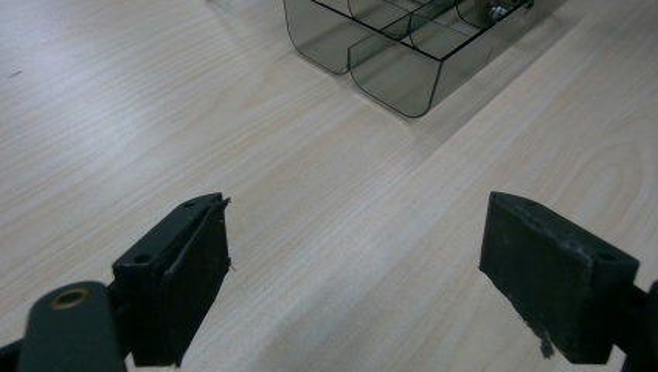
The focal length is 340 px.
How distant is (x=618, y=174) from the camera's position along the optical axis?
0.582 feet

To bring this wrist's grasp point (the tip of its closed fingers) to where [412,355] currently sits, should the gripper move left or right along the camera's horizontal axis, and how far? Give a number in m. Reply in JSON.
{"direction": "right", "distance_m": 0.022}

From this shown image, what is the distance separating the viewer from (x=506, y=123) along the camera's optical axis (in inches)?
7.95

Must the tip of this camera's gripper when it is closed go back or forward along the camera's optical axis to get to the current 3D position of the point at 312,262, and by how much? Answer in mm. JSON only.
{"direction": "forward", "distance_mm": 39}

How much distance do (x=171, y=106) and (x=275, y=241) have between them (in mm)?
125

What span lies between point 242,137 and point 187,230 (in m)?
0.13

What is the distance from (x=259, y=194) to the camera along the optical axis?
176 mm

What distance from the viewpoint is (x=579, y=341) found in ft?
0.21

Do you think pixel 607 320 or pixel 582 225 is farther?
pixel 582 225

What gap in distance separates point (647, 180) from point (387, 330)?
16.1 cm

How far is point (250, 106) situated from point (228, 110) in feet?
0.05

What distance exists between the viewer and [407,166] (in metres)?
0.18

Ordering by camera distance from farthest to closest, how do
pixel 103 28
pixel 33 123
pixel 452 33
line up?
pixel 103 28 > pixel 452 33 > pixel 33 123

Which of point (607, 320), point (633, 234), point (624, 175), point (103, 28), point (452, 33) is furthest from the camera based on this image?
point (103, 28)

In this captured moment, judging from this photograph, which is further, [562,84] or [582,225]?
[562,84]

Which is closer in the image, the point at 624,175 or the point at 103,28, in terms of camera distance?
the point at 624,175

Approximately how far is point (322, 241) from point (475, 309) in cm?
7.1

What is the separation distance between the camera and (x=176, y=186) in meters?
0.18

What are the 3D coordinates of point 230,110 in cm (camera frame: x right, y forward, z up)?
(-6.3, 21.5, 4.8)

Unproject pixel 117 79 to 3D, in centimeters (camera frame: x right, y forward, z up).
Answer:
(-15.1, 23.8, 7.6)

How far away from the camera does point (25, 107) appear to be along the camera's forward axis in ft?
0.72

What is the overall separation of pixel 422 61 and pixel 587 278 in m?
0.14

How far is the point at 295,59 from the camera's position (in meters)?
0.25

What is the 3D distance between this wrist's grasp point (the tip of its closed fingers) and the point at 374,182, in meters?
0.07

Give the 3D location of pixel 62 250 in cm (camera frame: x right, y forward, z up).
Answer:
(-12.6, 15.8, -3.0)

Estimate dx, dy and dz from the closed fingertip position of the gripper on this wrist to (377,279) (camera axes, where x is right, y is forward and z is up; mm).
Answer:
(12, 33, -33)

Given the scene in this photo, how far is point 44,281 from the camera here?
0.15 meters
